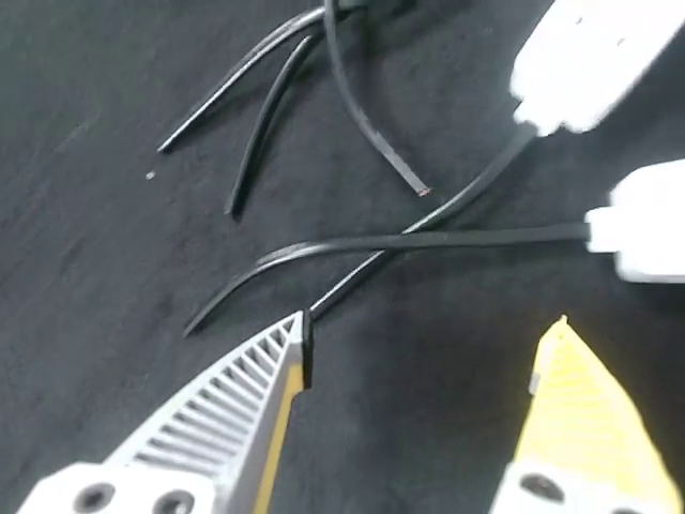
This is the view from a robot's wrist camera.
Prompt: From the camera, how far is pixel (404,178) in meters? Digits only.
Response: 0.153

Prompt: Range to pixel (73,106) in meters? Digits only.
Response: 0.185

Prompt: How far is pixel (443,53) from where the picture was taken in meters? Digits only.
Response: 0.158

